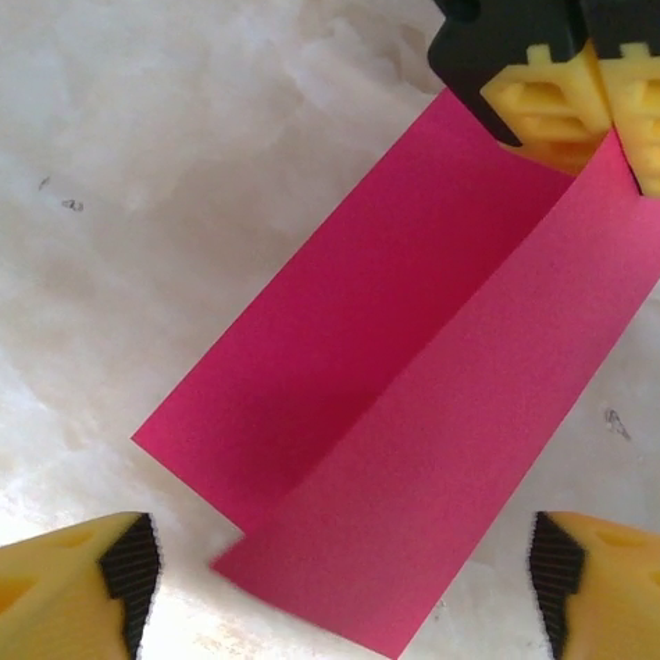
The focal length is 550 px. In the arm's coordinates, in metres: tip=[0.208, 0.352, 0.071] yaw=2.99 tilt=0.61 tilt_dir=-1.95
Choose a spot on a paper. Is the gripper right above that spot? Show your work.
Paper: at (328, 416)
Going straight down, the gripper lands at: (308, 488)
Offset right in the image ≈ 0.005 m
Offset up in the image ≈ 0.021 m
Image right, in the arm's axes = (cos(yaw), sin(yaw)) = (cos(2.99), sin(2.99)) = (-0.989, 0.151)
Image up, in the arm's axes = (-sin(yaw), cos(yaw)) = (-0.151, -0.989)
Move = offset right * image right + offset up * image up = 0.005 * (-0.989, 0.151) + 0.021 * (-0.151, -0.989) = (-0.008, -0.020) m
New position = tip + move = (0.208, 0.352) + (-0.008, -0.020) = (0.200, 0.332) m
Distance to move = sqrt((-0.008)^2 + (-0.020)^2) = 0.022 m
Lined up (within 0.02 m)? 0.022 >= 0.02, so no
